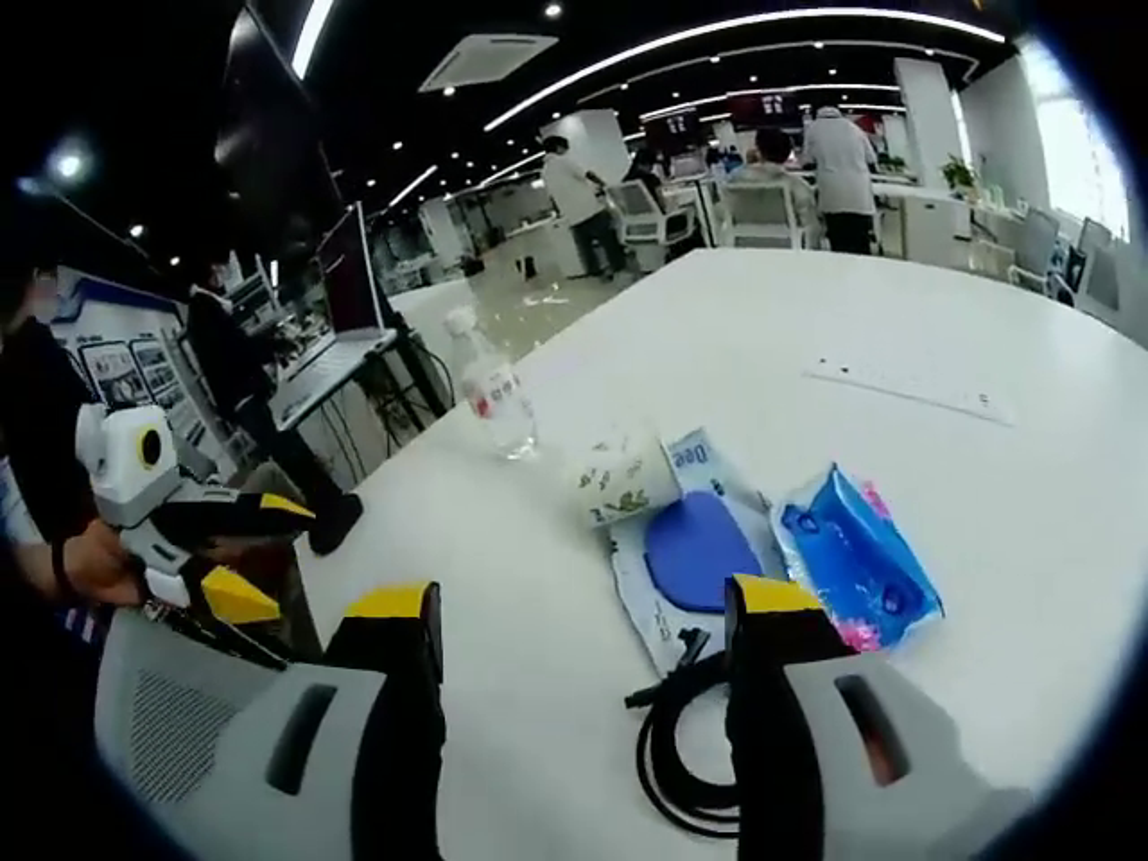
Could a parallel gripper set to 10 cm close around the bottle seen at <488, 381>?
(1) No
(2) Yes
(2) Yes
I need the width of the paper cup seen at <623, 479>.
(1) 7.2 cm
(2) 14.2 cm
(1) 7.2 cm
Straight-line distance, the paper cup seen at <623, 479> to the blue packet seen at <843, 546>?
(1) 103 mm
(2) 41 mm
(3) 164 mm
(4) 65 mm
(3) 164 mm
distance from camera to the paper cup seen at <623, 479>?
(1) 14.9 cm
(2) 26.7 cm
(2) 26.7 cm
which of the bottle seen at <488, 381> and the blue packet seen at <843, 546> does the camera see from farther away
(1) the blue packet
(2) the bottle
(2) the bottle
